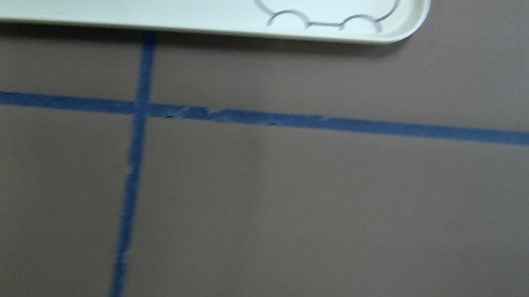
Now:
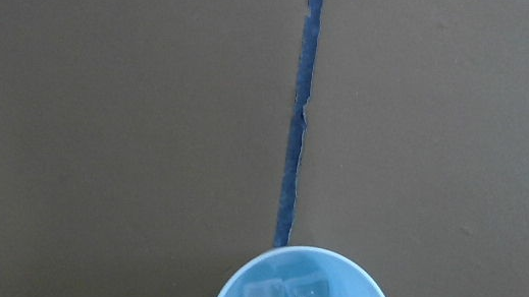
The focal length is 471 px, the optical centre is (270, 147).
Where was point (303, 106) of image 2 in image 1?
[124, 253]
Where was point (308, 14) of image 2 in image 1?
[128, 172]
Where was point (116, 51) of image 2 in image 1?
out of view
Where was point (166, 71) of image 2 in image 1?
[5, 228]
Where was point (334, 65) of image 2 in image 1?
[152, 215]
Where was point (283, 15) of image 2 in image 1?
[107, 173]
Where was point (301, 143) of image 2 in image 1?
[122, 286]
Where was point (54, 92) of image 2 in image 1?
out of view
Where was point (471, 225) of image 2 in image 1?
out of view
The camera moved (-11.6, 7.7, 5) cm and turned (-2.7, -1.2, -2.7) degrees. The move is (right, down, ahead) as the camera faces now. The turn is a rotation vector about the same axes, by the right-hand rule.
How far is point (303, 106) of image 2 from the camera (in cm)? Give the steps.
Match in image 1: (124, 253)
Lens distortion: small
With the camera's turn undone = (124, 253) rotated by (2.7, 1.2, 2.7) degrees = (132, 223)
Disparity in x = 132 − 303 = -171 px
Pixels from centre = 132 − 270 = -138 px
Depth = (focal length × move right − pixels from centre × move ahead) ÷ disparity = (471 × (-11.6) − (-138) × 5) ÷ (-171) = (-5463.6 − (-690)) ÷ (-171) = -4773.6 ÷ (-171) = 27.9 cm
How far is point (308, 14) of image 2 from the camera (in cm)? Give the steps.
Match in image 1: (128, 172)
Lens distortion: small
With the camera's turn undone = (128, 172) rotated by (2.7, 1.2, 2.7) degrees = (138, 143)
Disparity in x = 138 − 308 = -170 px
Pixels from centre = 138 − 270 = -132 px
Depth = (focal length × move right − pixels from centre × move ahead) ÷ disparity = (471 × (-11.6) − (-132) × 5) ÷ (-170) = (-5463.6 − (-660)) ÷ (-170) = -4803.6 ÷ (-170) = 28.3 cm
